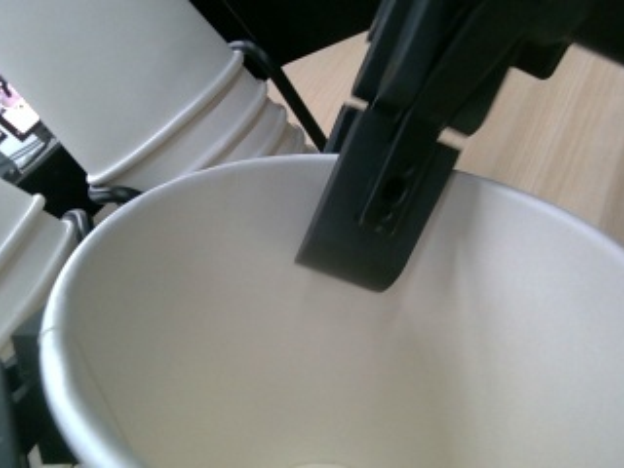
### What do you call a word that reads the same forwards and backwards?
A word that reads the same in both directions is called a palindrome.

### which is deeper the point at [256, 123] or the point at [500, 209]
The point at [256, 123].

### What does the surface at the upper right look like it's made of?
Light wood

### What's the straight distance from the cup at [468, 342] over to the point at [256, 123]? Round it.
About 12 centimetres.

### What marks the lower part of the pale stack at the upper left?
Several raised, ring-like rims

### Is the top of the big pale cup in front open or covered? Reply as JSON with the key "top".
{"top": "open"}

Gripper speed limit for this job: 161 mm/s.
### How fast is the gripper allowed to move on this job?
The gripper may move at up to 161 mm/s.

